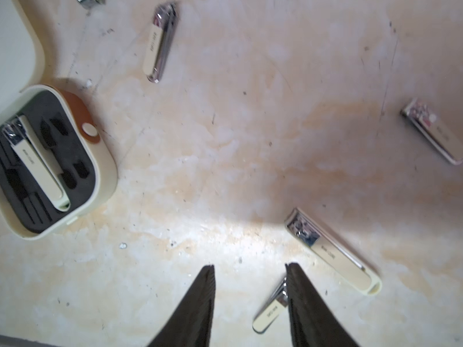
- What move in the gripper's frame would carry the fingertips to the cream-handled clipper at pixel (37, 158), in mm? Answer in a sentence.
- The hand-frame displacement from the fingertips to the cream-handled clipper at pixel (37, 158) is 183 millimeters to the left, 22 millimeters up and 92 millimeters forward.
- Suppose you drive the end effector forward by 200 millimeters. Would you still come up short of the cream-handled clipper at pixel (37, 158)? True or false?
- false
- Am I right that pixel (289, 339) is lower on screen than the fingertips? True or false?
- True.
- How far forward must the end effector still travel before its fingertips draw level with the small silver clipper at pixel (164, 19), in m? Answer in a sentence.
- Along the tool axis, the small silver clipper at pixel (164, 19) sits beyond the tool tip by 0.132 meters.
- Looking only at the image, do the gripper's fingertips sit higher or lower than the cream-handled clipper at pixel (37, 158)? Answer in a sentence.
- In the image, the gripper's fingertips appear lower than the cream-handled clipper at pixel (37, 158).
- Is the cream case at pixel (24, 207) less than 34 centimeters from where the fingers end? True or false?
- true
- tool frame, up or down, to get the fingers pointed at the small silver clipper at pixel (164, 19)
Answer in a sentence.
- To aim directly at the small silver clipper at pixel (164, 19), the end effector must shift, in its own frame, up.
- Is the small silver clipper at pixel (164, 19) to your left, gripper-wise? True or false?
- true
